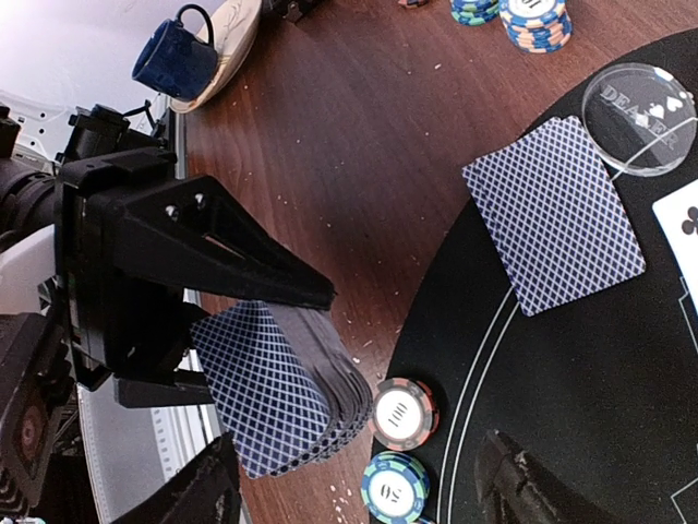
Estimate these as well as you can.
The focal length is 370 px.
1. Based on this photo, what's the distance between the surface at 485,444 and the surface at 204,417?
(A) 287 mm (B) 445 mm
A
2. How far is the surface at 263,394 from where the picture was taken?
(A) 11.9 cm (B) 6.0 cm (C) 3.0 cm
A
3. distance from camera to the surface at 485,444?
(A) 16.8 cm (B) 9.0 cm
B
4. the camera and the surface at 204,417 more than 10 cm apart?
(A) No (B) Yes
B
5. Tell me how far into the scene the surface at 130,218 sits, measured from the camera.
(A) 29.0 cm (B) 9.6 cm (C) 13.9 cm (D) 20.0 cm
B
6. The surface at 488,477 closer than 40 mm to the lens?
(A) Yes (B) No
B
